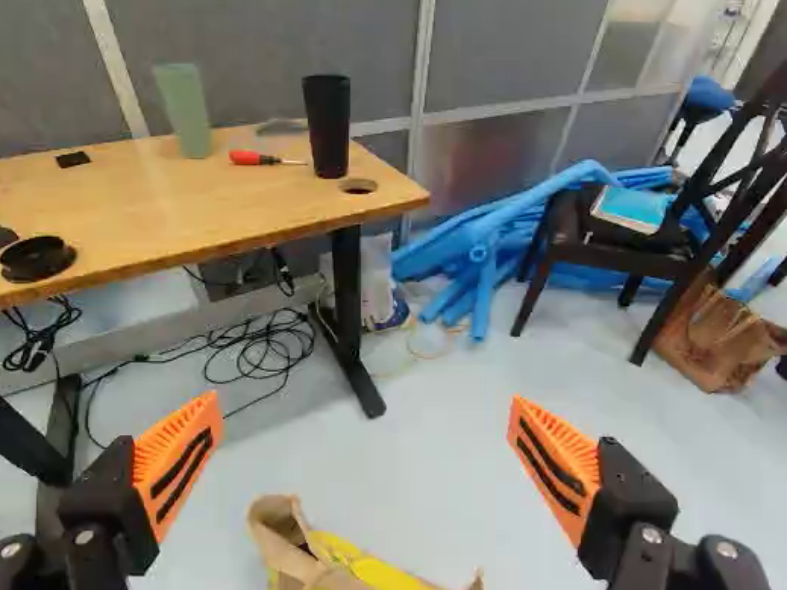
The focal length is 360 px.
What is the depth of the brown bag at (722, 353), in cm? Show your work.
Real span ~ 29.4 cm
Edge pixels: (700, 388), (750, 310)
Apparent span = sqrt((750 - 700)**2 + (388 - 310)**2) = 93 px
Depth = focal length * real span / apparent span = 360 * 29.4 / 93 = 113.8 cm
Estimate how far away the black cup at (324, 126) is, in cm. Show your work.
Real span ~ 7.1 cm
Edge pixels: (310, 126), (348, 126)
Apparent span = 348 - 310 = 38 px
Depth = focal length * real span / apparent span = 360 * 7.1 / 38 = 67.3 cm
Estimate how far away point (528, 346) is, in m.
1.371
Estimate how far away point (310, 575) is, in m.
0.598
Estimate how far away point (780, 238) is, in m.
1.886
